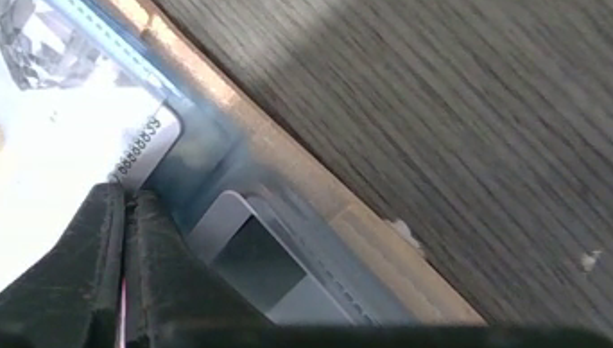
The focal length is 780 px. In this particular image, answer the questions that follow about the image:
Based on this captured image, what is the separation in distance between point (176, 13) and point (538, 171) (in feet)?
0.191

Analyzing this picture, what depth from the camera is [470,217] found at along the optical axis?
0.388 feet

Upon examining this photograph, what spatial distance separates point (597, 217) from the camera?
10.9 cm

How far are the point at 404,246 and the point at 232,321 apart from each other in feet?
0.153

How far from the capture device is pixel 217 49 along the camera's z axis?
12.4cm

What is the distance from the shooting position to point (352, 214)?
0.125 metres

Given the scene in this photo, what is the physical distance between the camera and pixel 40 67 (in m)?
0.136

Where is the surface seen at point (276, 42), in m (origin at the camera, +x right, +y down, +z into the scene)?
(-0.005, -0.020, 0.118)

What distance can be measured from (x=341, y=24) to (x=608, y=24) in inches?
1.30

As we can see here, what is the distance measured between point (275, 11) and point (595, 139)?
1.78 inches

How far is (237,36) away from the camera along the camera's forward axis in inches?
4.75

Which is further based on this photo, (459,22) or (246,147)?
(246,147)

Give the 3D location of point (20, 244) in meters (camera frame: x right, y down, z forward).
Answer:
(-0.064, 0.016, 0.168)

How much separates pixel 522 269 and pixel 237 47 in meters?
0.052

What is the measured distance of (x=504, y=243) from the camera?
118 mm

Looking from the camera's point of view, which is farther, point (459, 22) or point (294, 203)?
point (294, 203)

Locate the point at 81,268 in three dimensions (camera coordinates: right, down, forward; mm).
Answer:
(-29, 12, 97)

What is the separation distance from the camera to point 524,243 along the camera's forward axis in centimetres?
11.6

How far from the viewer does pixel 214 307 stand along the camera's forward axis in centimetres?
8.8
